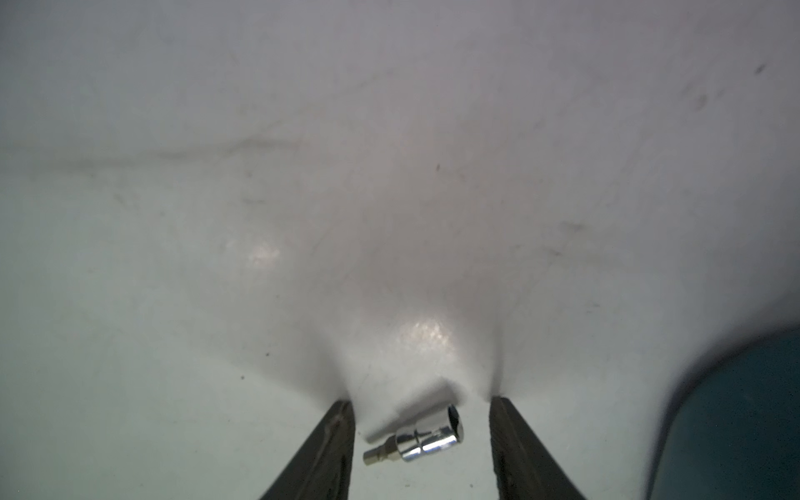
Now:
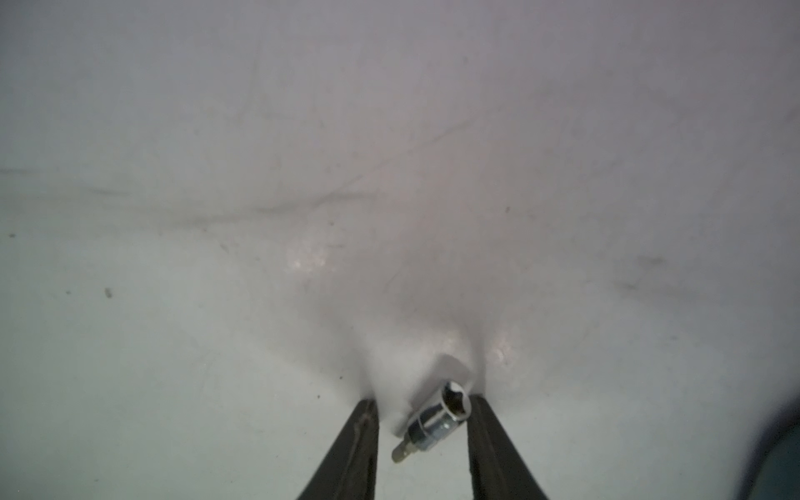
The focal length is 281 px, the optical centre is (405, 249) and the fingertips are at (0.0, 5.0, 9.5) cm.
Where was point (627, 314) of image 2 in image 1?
[554, 281]
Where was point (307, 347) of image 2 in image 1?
[226, 321]
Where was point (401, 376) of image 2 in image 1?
[335, 353]
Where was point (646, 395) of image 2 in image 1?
[574, 364]
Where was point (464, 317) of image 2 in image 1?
[398, 286]
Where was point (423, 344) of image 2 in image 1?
[356, 316]
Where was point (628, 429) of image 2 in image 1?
[560, 399]
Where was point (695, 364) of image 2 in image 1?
[614, 331]
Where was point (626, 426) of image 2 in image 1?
[557, 395]
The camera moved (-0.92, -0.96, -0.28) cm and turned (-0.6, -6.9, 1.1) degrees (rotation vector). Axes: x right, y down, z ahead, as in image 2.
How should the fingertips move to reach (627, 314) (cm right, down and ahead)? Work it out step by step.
In image 1: (554, 281)
Lens distortion: small
Without the rotation = (554, 281) rotated by (0.6, 6.9, -1.1) degrees = (601, 277)
Parallax in y = 277 - 314 = -37 px
Pixels from centre = 277 - 249 = 28 px
Depth = (focal length · move down - pixels from centre · move ahead) / parallax = (281 · (-0.96) - 28 · (-0.28)) / (-37) = (-269.76 - (-7.84)) / (-37) = -261.92 / (-37) = 7.1 cm
Right of the camera = (x - centre x) · depth / focal length = (627 - 405) · 7.1 / 281 = 5.6 cm
Down from the camera = (y - centre y) · depth / focal length = (314 - 249) · 7.1 / 281 = 1.6 cm
From the fingertips = (right, down, depth) - fingertips = (5.6, 1.6, 7.1) - (0.0, 5.0, 9.5) = (5.6, -3.4, -2.4) cm
Between the fingers? no
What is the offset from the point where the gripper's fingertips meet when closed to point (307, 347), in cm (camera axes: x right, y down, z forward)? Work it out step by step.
In image 1: (226, 321)
Lens distortion: small
Without the rotation = (226, 321) rotated by (0.6, 6.9, -1.1) degrees = (272, 316)
Parallax in x = 272 - 307 = -35 px
Pixels from centre = 272 - 405 = -133 px
Depth = (focal length · move right - pixels from centre · move ahead) / parallax = (281 · (-0.92) - (-133) · (-0.28)) / (-35) = (-258.52 - 37.24) / (-35) = -295.76 / (-35) = 8.5 cm
Right of the camera ≈ -3.0 cm
Down from the camera ≈ 2.8 cm
From the fingertips = (right, down, depth) - fingertips = (-3.0, 2.8, 8.5) - (0.0, 5.0, 9.5) = (-3.0, -2.2, -1.0) cm
Between the fingers? no
